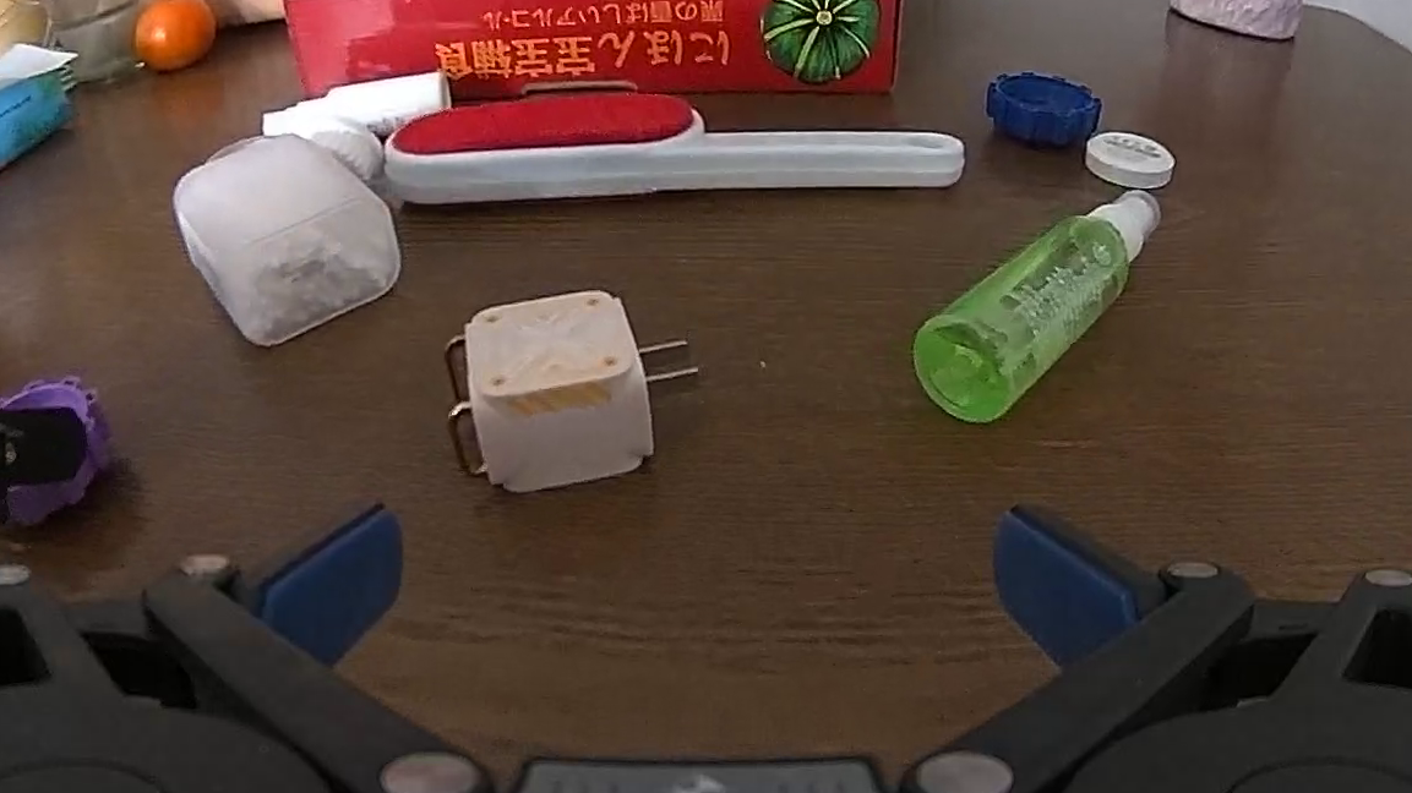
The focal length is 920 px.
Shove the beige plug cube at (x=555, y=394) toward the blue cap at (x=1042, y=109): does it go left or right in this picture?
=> right
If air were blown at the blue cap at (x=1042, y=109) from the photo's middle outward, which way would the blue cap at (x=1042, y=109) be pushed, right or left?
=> right
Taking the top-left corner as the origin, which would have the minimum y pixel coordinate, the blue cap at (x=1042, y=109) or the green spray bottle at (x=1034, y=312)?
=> the blue cap
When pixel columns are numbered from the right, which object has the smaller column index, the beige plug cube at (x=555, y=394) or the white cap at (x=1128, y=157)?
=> the white cap
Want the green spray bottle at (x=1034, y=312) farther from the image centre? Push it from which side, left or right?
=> left
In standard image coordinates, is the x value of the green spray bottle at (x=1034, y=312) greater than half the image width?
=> yes
